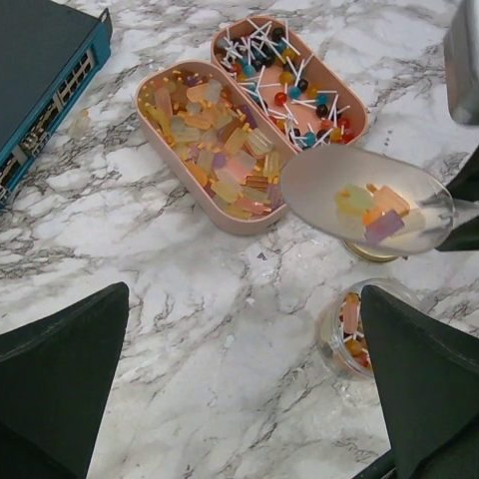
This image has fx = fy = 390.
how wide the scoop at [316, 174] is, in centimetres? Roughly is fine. 6 cm
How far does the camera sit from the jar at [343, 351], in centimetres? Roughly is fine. 32 cm
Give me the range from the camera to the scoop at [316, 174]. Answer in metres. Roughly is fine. 0.22 m
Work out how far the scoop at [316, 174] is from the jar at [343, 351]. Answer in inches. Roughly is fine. 7 in
